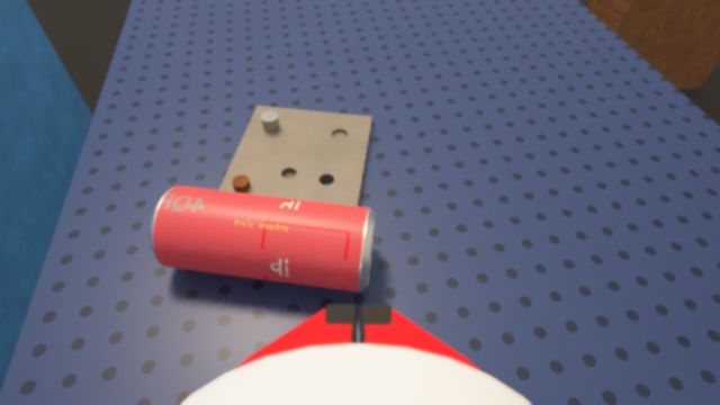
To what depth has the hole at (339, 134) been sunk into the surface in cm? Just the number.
0.4
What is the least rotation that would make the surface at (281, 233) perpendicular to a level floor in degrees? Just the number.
64
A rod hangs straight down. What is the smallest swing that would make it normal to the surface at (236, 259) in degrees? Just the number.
69
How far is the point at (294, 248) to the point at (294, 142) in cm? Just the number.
13.9
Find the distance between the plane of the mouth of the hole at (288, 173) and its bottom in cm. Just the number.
0.6
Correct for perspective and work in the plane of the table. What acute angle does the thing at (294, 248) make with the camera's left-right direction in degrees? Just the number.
8
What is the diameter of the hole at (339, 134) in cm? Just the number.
1.4
